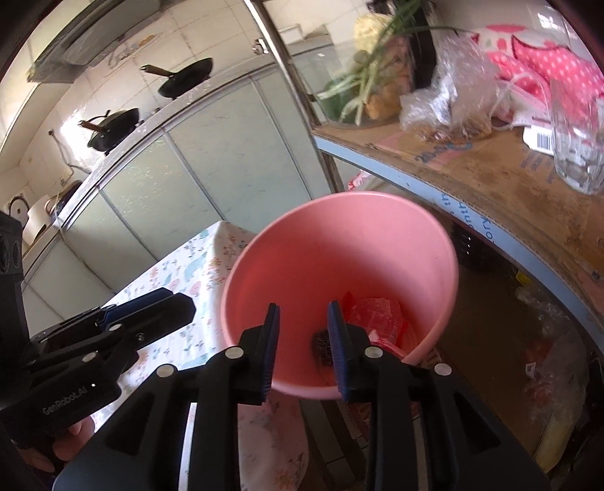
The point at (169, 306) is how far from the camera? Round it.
11 cm
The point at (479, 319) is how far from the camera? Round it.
34 cm
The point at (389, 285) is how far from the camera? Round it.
33 cm
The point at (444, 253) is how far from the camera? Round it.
17 cm
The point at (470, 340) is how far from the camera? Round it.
32 cm
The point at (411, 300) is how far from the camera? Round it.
30 cm
